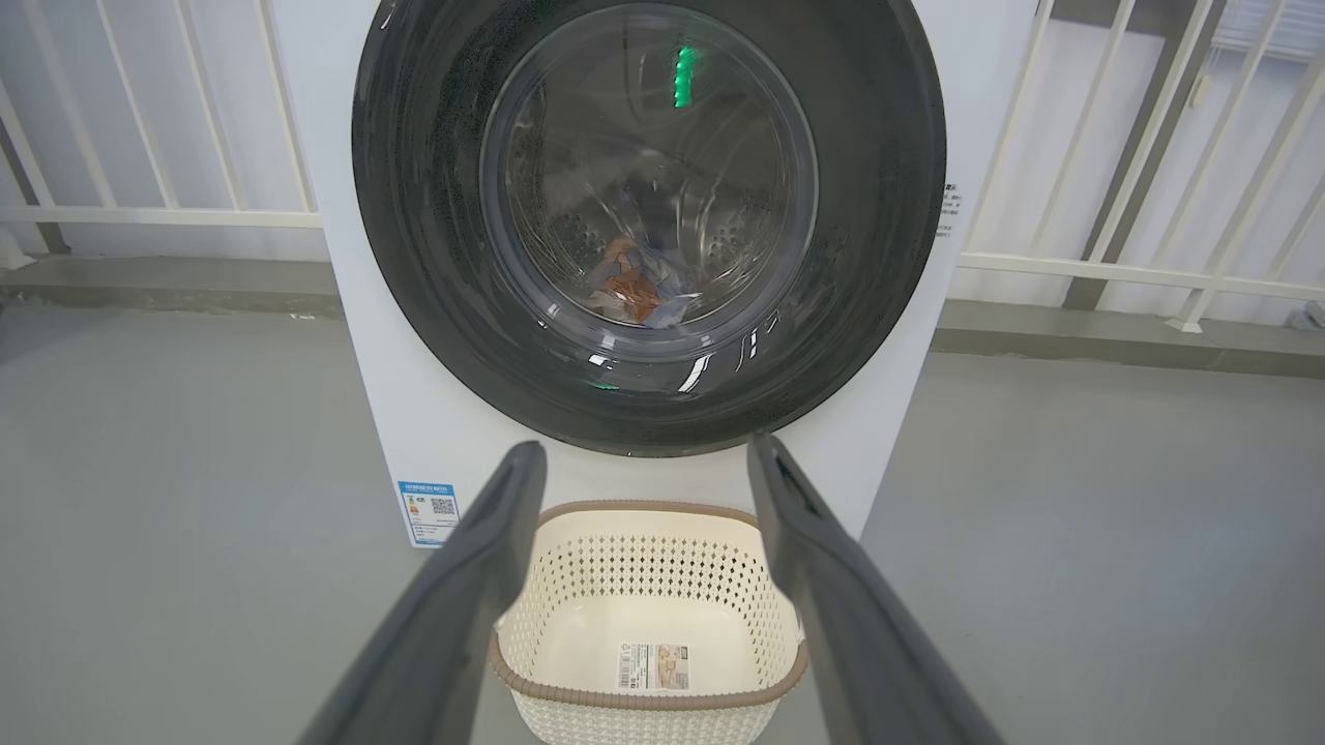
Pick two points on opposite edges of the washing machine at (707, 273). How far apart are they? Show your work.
True size ~ 58.2 cm
Opposite edges: (335, 273), (950, 273)
Size in pixels = 950 - 335 = 615 px
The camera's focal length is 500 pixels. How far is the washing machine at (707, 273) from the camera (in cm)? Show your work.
Depth = focal length * true size / size in pixels = 500 * 58.2 / 615 = 47.3 cm
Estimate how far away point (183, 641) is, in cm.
53.1
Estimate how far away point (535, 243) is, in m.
0.51
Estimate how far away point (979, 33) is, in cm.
38.1
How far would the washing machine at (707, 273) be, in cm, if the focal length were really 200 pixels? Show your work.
Depth = focal length * true size / size in pixels = 200 * 58.2 / 615 = 18.9 cm
